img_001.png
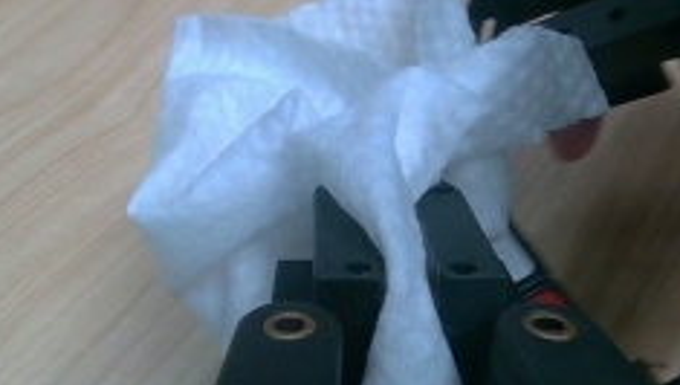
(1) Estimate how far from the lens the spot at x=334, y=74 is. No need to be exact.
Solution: Roughly 0.11 m.
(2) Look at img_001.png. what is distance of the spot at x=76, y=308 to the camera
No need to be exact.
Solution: It's 0.18 m away.
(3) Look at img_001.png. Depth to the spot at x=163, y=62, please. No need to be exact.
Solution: 0.23 m.
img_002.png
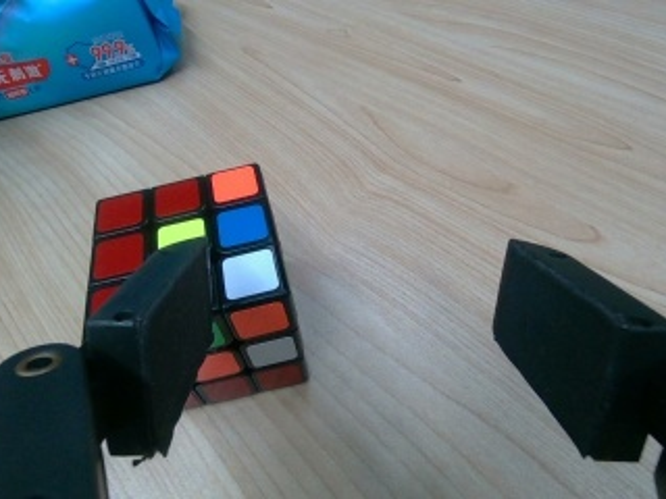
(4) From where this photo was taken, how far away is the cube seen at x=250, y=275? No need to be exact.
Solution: About 0.12 m.
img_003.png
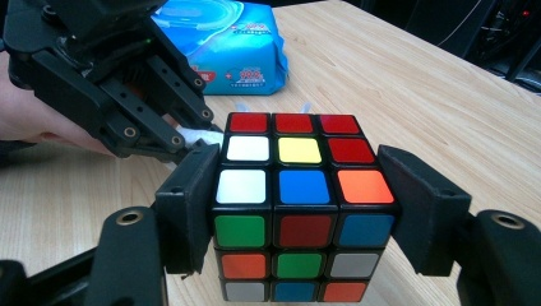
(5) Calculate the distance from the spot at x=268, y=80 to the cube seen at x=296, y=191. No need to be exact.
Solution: Around 0.25 m, point to point.
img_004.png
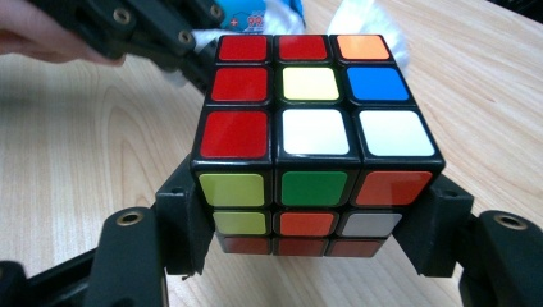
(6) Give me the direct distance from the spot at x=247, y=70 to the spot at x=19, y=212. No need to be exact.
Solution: Just about 0.17 m.
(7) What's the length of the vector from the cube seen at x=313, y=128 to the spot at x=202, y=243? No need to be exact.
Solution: About 0.04 m apart.
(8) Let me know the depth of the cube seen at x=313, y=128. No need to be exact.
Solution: 0.06 m or so.
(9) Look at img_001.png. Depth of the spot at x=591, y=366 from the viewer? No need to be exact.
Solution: About 0.06 m from the camera.
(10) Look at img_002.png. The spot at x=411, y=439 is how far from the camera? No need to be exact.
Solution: The spot at x=411, y=439 sits about 0.15 m away.
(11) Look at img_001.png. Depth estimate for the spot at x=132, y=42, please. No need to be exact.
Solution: Looks like 0.23 m.
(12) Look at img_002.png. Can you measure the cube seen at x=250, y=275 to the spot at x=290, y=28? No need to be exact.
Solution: 0.27 m
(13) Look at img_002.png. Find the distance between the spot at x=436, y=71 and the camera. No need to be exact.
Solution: Looks like 0.28 m.
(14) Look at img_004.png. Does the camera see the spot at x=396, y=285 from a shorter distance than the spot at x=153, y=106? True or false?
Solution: true
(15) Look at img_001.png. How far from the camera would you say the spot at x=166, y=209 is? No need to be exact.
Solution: Estimated at 0.11 m.
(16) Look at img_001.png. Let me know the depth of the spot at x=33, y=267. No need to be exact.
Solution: 0.19 m.
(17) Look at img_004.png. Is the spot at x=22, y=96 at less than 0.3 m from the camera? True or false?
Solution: true
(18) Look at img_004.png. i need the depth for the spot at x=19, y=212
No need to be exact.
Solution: Its depth is about 0.16 m.
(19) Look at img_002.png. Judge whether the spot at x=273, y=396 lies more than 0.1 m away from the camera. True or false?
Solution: true
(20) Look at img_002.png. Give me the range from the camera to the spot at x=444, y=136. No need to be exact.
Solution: 0.24 m from the camera.
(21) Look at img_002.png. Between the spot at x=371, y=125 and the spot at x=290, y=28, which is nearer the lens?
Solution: I'd say the spot at x=371, y=125.
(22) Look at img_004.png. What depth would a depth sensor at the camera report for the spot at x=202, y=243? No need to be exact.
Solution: Estimated at 0.07 m.
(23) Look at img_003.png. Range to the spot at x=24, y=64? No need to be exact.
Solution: Estimated at 0.12 m.
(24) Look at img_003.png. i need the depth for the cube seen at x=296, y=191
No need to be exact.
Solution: Estimated at 0.07 m.
